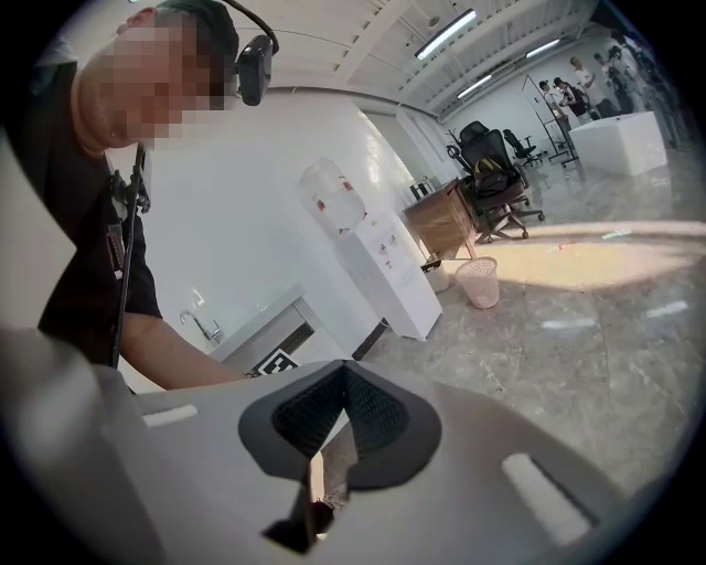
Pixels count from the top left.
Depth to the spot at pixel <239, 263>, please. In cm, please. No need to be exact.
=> 95 centimeters
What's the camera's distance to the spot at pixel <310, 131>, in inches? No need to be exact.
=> 54 inches
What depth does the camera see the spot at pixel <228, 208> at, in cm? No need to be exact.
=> 94 centimeters
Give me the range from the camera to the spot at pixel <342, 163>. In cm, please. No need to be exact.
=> 149 centimeters
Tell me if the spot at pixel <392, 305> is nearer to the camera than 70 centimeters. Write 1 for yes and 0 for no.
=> 0
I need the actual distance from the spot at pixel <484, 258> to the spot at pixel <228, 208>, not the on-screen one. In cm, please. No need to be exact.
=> 175 centimeters
